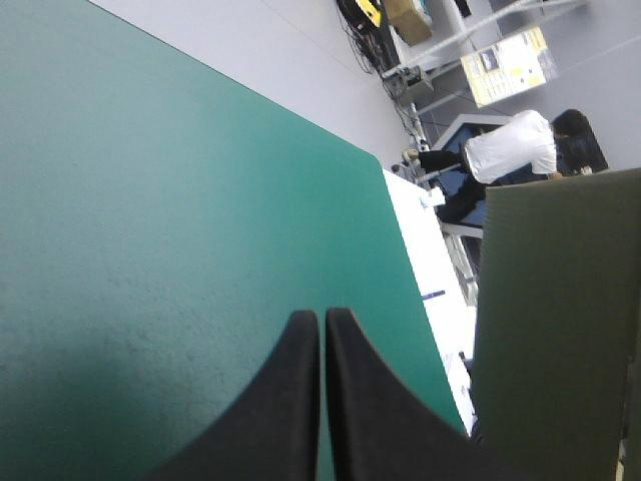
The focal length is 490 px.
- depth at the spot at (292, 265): 0.59 m
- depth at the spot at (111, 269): 0.39 m
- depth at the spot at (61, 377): 0.33 m
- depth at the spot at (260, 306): 0.52 m
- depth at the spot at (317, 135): 0.79 m
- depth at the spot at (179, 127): 0.51 m
